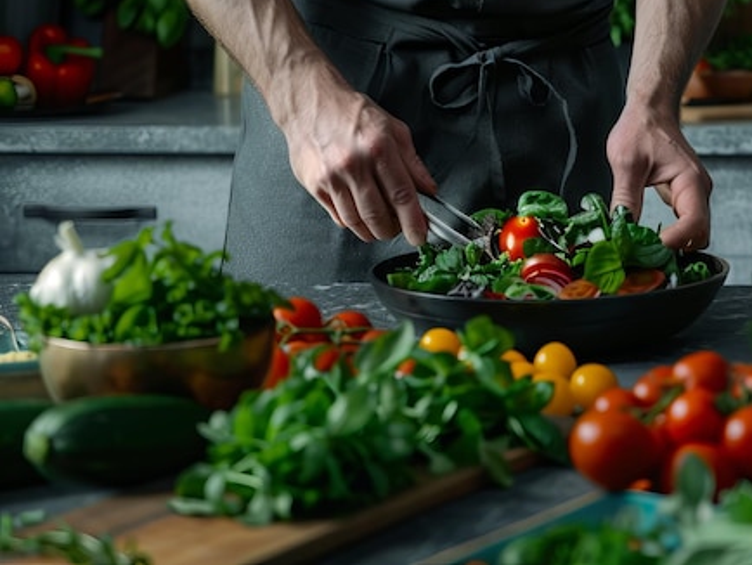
How wide should I open the fingers to get around the green cucumber near (116,439)?
Approximately 0.06 m.
Range to the wooden bowl near (158,368)?
Approximately 1.66 m.
Can you tell how far the green cucumber near (116,439) is from the camera?
Approximately 1.60 m.
Which is further off, the fresh herb bunch near (368,428) or the black bowl near (564,316)?
The black bowl.
Could you work out the distance between the wooden bowl near (158,368) and the green cucumber near (116,439)?
Approximately 0.07 m.
